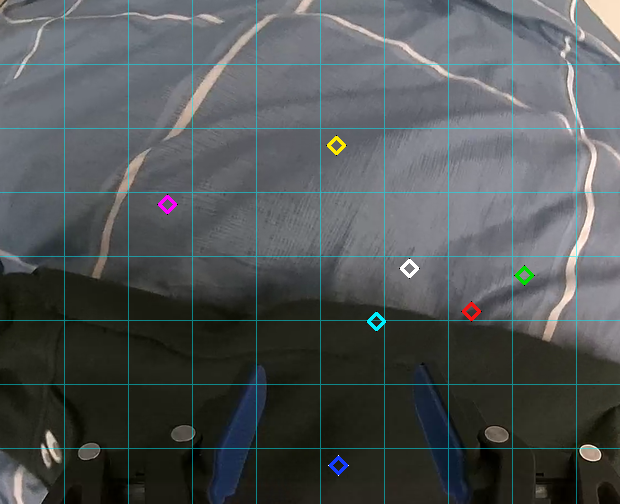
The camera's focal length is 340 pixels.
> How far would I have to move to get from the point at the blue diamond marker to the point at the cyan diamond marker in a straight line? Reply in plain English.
Looks like 0.077 meters.
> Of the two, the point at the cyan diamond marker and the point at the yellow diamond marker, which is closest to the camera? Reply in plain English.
The point at the cyan diamond marker is nearer the lens.
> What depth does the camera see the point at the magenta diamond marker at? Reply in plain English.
Approximately 0.199 meters.
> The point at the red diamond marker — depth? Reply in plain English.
It's roughly 0.195 meters from the lens.
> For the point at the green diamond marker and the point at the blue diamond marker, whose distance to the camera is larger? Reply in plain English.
The point at the green diamond marker, it's more distant.
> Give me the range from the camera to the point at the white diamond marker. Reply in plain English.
Close to 0.200 meters.
